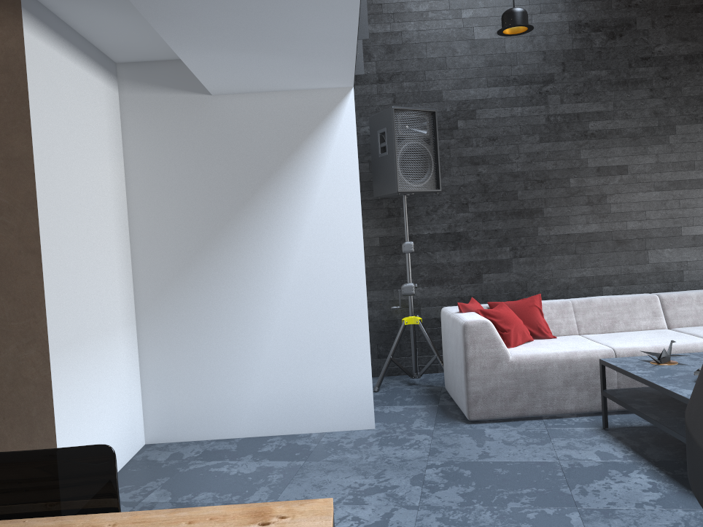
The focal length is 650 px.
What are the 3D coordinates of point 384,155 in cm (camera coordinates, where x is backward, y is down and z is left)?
(-527, -88, -27)

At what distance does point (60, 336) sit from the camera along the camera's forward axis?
310 centimetres

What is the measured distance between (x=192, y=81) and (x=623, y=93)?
387 centimetres

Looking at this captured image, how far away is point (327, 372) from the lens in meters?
4.25

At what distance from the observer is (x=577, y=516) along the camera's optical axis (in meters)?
2.78

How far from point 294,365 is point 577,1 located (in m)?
4.15

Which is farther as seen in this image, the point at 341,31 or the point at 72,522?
the point at 341,31

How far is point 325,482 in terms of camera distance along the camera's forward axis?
11.0 feet

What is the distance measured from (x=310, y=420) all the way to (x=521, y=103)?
344 centimetres

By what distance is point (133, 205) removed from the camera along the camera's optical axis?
420 centimetres

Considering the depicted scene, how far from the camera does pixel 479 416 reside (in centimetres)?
422

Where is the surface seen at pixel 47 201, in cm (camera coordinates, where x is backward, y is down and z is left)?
(-306, -29, 144)

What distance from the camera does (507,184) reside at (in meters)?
5.84

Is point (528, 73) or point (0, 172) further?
point (528, 73)

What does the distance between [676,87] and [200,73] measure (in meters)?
4.40

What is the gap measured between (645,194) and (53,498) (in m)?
5.67

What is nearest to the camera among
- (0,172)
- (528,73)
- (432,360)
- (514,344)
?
(0,172)

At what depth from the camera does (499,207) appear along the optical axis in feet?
19.2

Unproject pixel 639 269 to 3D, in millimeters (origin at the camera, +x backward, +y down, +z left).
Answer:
(-5884, 53, -2620)

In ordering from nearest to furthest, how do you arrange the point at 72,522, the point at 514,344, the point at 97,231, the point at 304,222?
the point at 72,522, the point at 97,231, the point at 304,222, the point at 514,344

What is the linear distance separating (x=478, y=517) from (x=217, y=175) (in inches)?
102

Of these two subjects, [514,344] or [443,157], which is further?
[443,157]

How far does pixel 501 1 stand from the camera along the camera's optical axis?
5.79 meters
